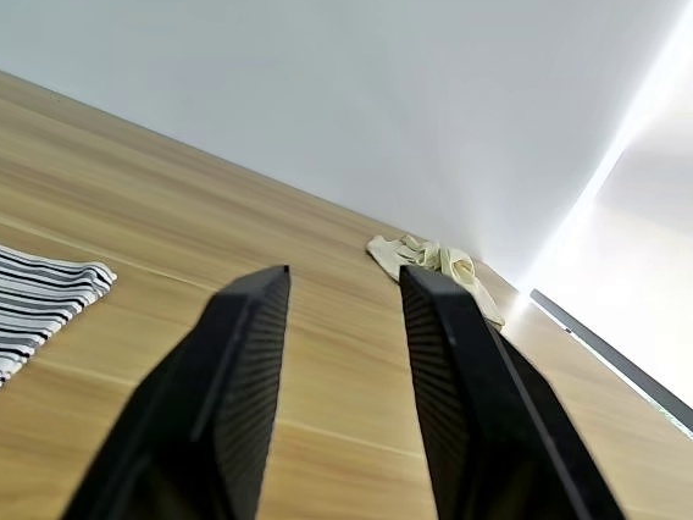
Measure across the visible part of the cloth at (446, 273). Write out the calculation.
Physical size ~ 22.2 cm
Edge pixels: (371, 239), (488, 293)
Apparent size = sqrt((488 - 371)**2 + (293 - 239)**2) = 129 px
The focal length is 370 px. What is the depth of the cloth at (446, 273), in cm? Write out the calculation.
Depth = focal length * physical size / apparent size = 370 * 22.2 / 129 = 63.7 cm
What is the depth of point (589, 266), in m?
0.78
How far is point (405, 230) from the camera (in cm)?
78.6
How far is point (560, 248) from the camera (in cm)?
84.0
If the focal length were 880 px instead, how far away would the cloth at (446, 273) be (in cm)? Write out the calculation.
Depth = focal length * physical size / apparent size = 880 * 22.2 / 129 = 151.4 cm
